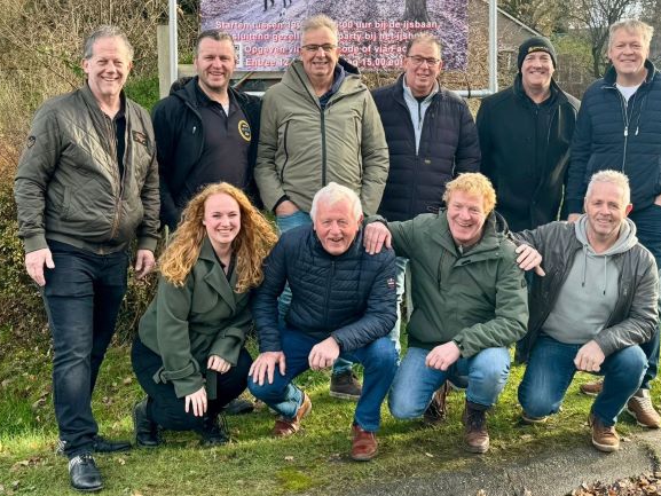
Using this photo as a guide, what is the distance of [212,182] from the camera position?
16.1 ft

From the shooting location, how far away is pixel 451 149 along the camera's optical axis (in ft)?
17.0

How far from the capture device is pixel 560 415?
195 inches

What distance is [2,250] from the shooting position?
835 centimetres

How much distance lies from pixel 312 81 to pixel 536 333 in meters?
2.09

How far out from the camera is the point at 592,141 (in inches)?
202

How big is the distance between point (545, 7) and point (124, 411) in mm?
21187

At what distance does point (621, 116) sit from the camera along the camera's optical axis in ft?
16.4

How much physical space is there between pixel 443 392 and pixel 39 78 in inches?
320

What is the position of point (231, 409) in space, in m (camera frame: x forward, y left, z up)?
(5.26, 0.66, -1.08)

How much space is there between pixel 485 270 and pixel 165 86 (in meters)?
3.95

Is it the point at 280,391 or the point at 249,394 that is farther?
the point at 249,394

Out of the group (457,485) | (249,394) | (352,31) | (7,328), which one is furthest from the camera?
(7,328)

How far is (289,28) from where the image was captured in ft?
22.7

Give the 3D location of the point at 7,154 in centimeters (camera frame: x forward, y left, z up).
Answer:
(896, 367, 107)

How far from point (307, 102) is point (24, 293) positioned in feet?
17.0

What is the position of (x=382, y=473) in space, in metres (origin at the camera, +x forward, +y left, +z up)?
(4.16, -0.27, -1.20)

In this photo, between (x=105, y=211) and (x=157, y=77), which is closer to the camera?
(x=105, y=211)

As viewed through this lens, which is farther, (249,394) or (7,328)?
(7,328)

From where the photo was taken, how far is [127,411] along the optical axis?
7.11 meters

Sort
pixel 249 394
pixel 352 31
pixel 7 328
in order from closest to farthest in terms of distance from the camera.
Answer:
pixel 249 394 < pixel 352 31 < pixel 7 328

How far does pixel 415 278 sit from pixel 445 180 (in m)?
0.94

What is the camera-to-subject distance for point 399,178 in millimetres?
5219
